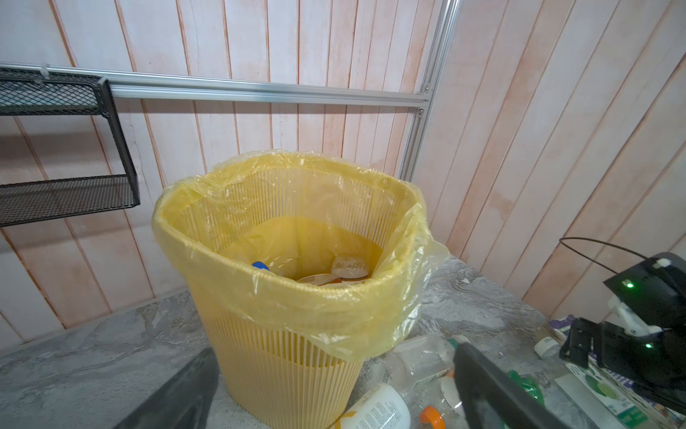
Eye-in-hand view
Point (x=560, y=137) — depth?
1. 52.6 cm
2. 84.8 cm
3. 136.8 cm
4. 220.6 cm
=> 1
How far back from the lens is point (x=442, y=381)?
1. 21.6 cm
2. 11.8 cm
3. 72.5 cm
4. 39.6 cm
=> 4
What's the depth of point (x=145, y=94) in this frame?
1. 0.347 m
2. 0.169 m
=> 1
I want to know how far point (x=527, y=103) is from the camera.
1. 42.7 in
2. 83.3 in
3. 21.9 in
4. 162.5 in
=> 3
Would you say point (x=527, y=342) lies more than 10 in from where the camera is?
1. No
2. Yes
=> 2
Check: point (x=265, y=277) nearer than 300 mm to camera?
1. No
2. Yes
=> 2
